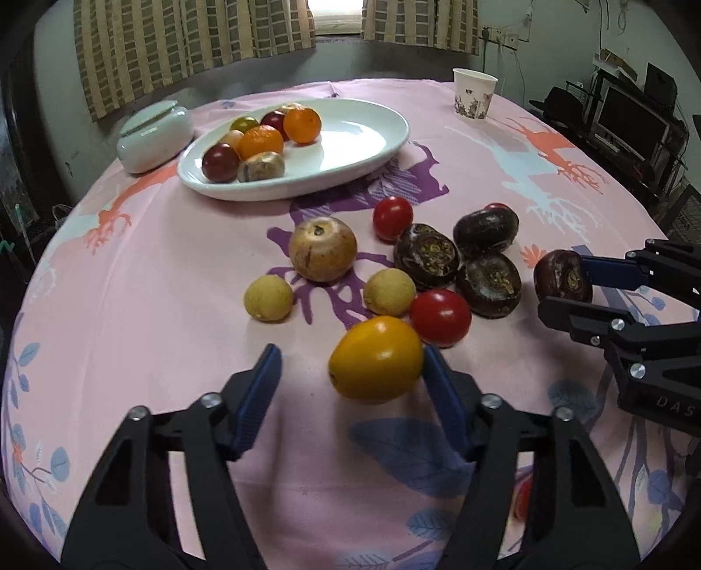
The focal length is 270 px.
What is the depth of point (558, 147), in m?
0.29
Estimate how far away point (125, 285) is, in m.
0.17
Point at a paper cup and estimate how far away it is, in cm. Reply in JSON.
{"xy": [475, 99], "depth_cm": 30.9}
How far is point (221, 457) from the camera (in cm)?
5.4
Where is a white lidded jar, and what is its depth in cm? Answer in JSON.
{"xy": [153, 140], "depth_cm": 27.2}
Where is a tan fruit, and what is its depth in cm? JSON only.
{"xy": [322, 250], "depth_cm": 14.6}
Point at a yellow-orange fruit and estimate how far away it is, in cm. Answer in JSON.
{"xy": [376, 359], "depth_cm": 10.1}
